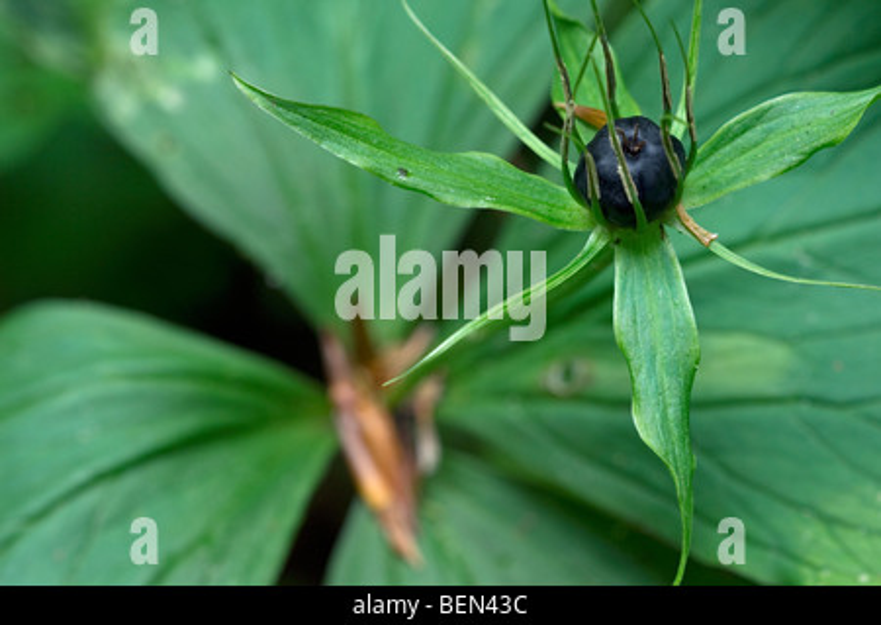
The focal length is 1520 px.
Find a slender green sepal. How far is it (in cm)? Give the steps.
Location: (658, 355)
Endpoints: (643, 234), (678, 582)
Size in the image = √((678 − 643)² + (582 − 234)²) = 350 px
Actual size ≈ 3.4 cm
Distance = focal length × actual size ÷ size in the image = 1520 × 3.4 ÷ 350 = 14.8 cm
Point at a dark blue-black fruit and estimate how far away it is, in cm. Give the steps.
Location: (639, 167)
Endpoints: (621, 226), (643, 118)
Size in the image = √((643 − 621)² + (226 − 118)²) = 110 px
Actual size ≈ 1.1 cm
Distance = focal length × actual size ÷ size in the image = 1520 × 1.1 ÷ 110 = 15.2 cm
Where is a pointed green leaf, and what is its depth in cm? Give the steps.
Location: (425, 165)
Endpoints: (233, 79), (586, 220)
Size in the image = √((586 − 233)² + (220 − 79)²) = 380 px
Actual size ≈ 3.7 cm
Distance = focal length × actual size ÷ size in the image = 1520 × 3.7 ÷ 380 = 14.8 cm
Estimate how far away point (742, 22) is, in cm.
19.6
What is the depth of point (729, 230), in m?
0.195
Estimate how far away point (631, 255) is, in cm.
15.1
